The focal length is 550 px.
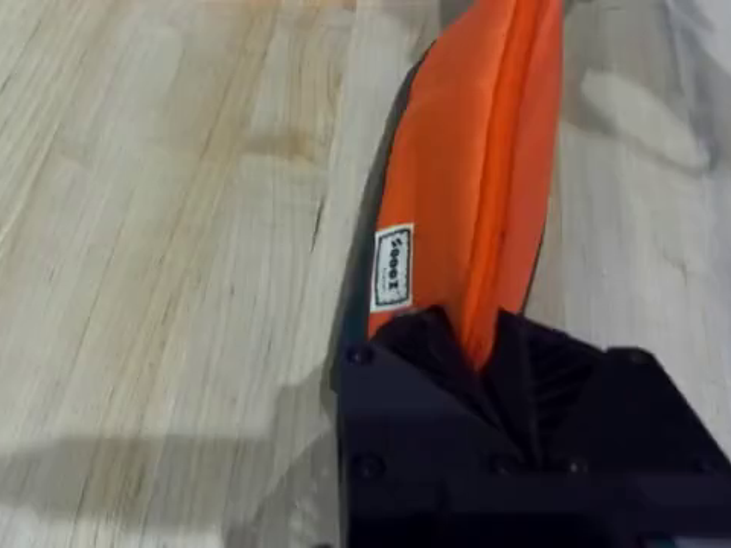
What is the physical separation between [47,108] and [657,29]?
403 millimetres

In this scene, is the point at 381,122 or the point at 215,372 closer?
the point at 215,372

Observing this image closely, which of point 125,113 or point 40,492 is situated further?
point 125,113

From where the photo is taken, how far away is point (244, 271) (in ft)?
0.869

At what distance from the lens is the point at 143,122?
0.283 m

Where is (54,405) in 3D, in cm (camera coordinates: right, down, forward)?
(-13.0, 5.5, 22.2)

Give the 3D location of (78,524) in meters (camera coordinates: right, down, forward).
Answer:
(-0.112, 0.098, 0.208)

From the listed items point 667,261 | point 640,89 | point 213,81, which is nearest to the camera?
point 213,81

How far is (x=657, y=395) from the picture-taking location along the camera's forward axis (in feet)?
0.423

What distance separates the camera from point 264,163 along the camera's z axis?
0.291m

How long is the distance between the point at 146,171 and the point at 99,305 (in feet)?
0.240

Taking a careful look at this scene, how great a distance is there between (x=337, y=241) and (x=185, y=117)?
105mm

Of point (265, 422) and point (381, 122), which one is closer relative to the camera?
point (265, 422)

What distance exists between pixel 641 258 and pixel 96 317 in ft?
0.952

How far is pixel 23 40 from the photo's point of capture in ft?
0.937

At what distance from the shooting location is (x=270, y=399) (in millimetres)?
244

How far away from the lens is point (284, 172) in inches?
11.47

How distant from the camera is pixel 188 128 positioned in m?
0.288

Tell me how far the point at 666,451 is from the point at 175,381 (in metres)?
0.190

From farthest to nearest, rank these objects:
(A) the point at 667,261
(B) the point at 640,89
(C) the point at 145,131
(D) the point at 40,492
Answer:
1. (B) the point at 640,89
2. (A) the point at 667,261
3. (C) the point at 145,131
4. (D) the point at 40,492

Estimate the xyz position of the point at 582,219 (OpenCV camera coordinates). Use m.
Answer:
(0.123, -0.031, 0.326)

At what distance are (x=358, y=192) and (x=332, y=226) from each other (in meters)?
0.026

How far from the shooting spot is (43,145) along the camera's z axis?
265mm
